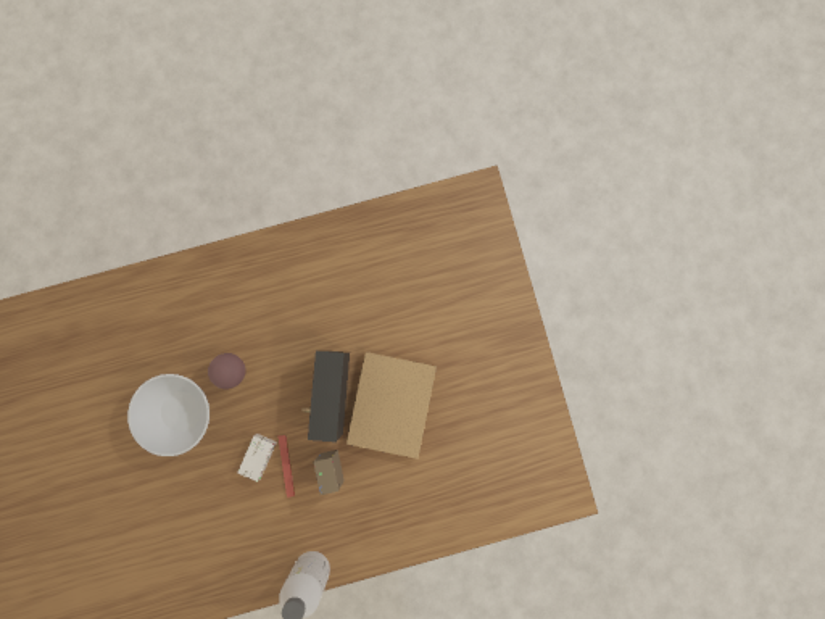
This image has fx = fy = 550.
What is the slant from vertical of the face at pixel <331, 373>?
Roughly 90°

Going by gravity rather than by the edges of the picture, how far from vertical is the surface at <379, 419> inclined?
Roughly 90°

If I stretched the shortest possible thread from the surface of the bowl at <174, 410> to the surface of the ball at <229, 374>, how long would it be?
Roughly 2 centimeters

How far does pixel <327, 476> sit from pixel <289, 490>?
Roughly 10 centimeters

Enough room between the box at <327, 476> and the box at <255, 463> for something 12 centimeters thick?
No

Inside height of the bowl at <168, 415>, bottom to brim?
Roughly 4 centimeters

